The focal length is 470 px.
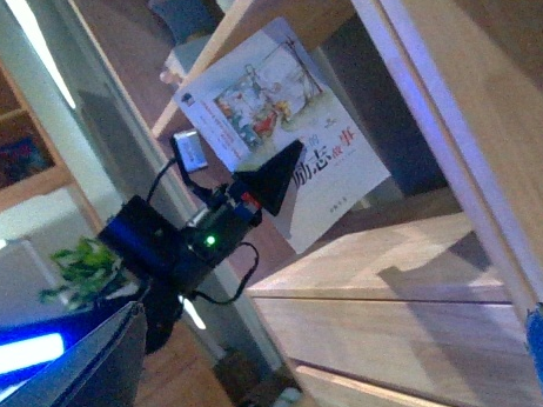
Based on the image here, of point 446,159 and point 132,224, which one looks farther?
point 132,224

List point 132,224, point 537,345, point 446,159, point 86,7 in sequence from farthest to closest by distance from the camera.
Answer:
1. point 86,7
2. point 132,224
3. point 446,159
4. point 537,345

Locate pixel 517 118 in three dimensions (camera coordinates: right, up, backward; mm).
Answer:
(194, 67, -359)

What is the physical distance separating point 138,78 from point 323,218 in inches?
22.37

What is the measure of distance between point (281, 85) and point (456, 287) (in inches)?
10.46

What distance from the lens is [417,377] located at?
54.4 centimetres

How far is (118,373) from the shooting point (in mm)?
87

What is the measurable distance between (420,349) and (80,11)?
812mm

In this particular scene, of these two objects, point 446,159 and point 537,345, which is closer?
point 537,345

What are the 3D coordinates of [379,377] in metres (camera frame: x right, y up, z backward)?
(0.146, -0.235, -0.621)

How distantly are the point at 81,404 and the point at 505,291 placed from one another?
37.1cm

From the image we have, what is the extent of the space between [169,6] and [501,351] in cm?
80.6

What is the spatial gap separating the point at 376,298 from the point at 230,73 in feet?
0.973

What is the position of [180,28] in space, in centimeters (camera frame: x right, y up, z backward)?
(-17.0, 32.9, -89.7)

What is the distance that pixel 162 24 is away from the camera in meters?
0.924

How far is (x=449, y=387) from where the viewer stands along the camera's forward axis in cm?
50.2

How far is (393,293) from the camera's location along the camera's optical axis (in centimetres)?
50.3

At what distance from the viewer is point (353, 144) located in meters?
0.502

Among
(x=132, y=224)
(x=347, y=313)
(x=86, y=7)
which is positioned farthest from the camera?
(x=86, y=7)

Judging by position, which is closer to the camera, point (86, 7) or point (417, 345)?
point (417, 345)

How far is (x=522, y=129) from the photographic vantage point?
1.177 feet

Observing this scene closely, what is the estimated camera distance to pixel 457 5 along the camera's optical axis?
1.168 feet

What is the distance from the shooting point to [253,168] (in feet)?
1.547
